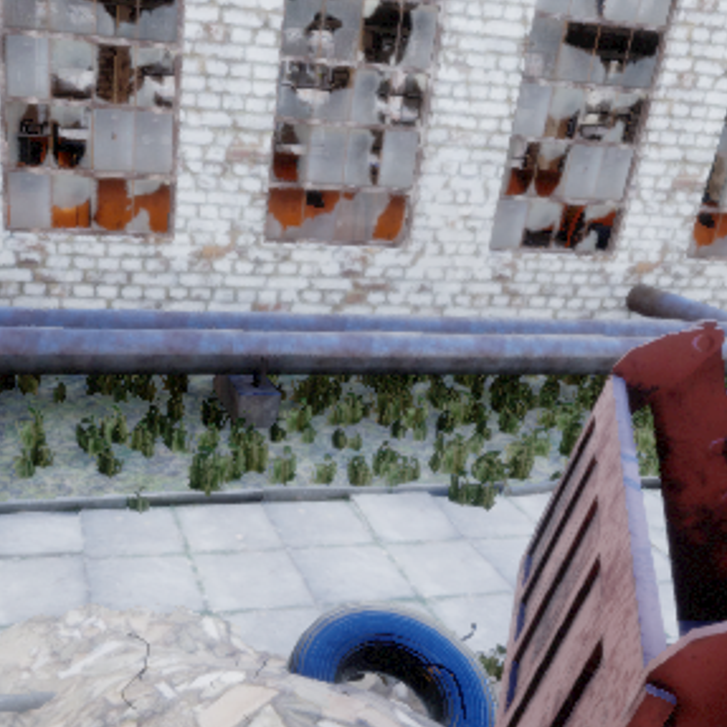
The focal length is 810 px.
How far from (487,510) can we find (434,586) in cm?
195

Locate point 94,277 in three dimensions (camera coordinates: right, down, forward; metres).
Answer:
(-4.75, -1.46, 13.80)

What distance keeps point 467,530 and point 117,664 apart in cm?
451

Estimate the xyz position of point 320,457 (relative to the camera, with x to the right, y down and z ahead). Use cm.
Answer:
(-61, 124, 1032)

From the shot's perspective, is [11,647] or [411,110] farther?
[411,110]

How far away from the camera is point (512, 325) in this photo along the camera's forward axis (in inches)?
522

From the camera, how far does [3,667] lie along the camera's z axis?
18.0 ft

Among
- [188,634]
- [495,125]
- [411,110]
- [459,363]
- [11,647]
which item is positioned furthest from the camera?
[411,110]

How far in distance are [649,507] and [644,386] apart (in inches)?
236

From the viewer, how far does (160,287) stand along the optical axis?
14299mm

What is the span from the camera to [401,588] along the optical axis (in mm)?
7583

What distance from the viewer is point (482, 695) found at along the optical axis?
17.6 feet

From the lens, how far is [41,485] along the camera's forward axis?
8454mm

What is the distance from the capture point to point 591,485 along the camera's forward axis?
4157 millimetres

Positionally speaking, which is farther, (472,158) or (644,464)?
(472,158)

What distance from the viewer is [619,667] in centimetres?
231

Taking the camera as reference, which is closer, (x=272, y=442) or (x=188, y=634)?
(x=188, y=634)

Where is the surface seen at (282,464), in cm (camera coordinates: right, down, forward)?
(-99, 122, 938)

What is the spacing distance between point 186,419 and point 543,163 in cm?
2922

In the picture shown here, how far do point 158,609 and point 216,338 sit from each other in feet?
14.9

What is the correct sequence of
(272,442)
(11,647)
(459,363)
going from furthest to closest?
(459,363) > (272,442) > (11,647)

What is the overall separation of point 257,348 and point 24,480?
11.4 feet

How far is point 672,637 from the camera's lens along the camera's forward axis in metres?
7.54
